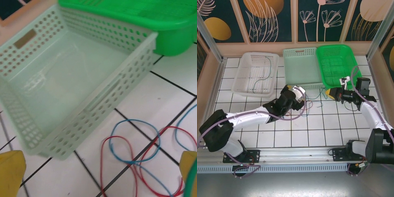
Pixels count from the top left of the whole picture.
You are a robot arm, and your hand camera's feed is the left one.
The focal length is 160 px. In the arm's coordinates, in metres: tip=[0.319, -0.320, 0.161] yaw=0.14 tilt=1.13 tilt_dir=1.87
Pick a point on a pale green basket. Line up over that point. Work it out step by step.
Pale green basket: at (51, 86)
Where the gripper would land: (138, 191)
Gap right in the image ≈ -0.167 m
Gap up in the image ≈ 0.219 m
Image right, in the arm's axes = (cos(yaw), sin(yaw)) = (cos(0.14), sin(0.14)) = (0.990, 0.140)
Image up, in the arm's axes = (-sin(yaw), cos(yaw)) = (-0.140, 0.990)
Move = gap right · image right + gap up · image up = -0.167 · (0.990, 0.140) + 0.219 · (-0.140, 0.990) = (-0.196, 0.193) m
Target = tip + move = (0.319, -0.320) + (-0.196, 0.193) = (0.123, -0.127) m
Length of the move = √((-0.196)² + 0.193²) = 0.275 m
Already lined up (within 0.02 m)? 0.275 ≥ 0.02, so no
